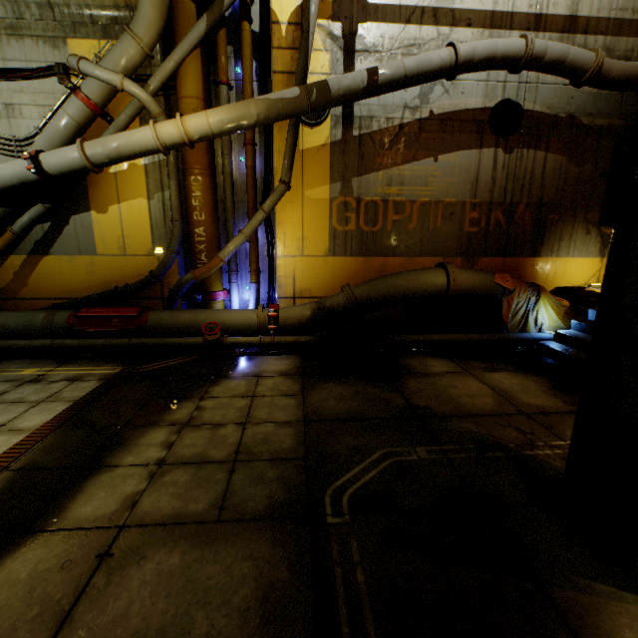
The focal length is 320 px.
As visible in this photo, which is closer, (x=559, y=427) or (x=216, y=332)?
(x=559, y=427)

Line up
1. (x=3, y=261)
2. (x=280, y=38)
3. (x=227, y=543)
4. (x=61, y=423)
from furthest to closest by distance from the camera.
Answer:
(x=3, y=261) > (x=280, y=38) > (x=61, y=423) > (x=227, y=543)

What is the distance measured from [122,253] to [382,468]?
303 inches

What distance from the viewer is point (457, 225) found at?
8.17m

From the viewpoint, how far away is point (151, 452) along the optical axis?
3480mm

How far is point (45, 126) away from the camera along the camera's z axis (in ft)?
23.0

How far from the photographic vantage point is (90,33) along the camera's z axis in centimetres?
674

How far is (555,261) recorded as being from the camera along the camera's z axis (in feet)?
28.1

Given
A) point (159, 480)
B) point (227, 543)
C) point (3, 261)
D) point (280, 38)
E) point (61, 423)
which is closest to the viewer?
point (227, 543)

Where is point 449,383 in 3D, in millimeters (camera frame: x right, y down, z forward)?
(2163, 1069, 5305)

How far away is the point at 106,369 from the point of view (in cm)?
580

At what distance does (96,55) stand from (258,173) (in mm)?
3949

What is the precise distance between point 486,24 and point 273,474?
398 inches

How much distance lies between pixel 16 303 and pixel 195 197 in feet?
17.1

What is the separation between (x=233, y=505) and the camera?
2766mm

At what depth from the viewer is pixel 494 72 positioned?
7.46 metres

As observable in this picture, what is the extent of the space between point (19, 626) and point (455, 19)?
36.5 feet

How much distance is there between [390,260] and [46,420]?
7.33 m

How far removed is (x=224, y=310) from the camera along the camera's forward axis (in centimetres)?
724

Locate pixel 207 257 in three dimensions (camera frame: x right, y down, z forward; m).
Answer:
(-2.68, -1.48, 7.68)

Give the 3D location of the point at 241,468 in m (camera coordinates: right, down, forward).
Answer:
(-0.78, 1.51, 3.24)

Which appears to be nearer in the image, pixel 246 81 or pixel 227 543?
pixel 227 543

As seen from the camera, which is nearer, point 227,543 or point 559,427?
point 227,543
